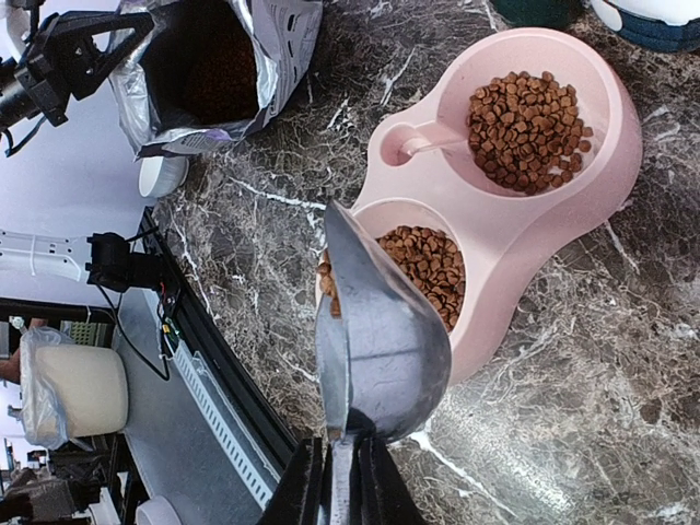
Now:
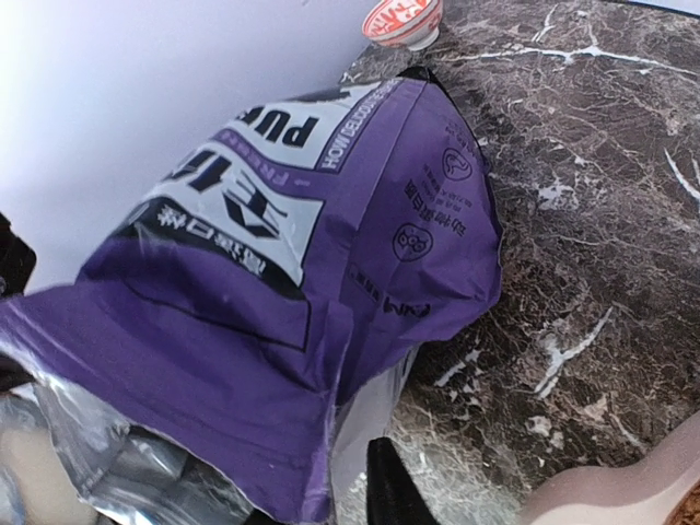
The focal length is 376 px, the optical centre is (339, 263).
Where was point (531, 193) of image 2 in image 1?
[366, 13]
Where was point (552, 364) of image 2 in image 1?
[387, 86]
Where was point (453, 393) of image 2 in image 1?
[337, 126]
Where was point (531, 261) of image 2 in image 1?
[368, 45]
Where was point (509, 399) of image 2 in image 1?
[367, 114]
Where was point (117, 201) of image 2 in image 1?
[99, 123]
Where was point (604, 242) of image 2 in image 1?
[407, 20]
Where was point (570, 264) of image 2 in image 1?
[389, 37]
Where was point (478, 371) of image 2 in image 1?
[349, 108]
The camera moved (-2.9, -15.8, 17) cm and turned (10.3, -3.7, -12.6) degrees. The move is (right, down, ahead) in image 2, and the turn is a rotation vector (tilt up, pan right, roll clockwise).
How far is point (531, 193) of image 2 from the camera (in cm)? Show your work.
Same point in image 1: (366, 13)
Lens distortion: too large to triangulate
Depth ≈ 25.3 cm
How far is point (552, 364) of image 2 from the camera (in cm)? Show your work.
Same point in image 1: (387, 86)
Lens distortion: too large to triangulate
Depth ≈ 19.8 cm
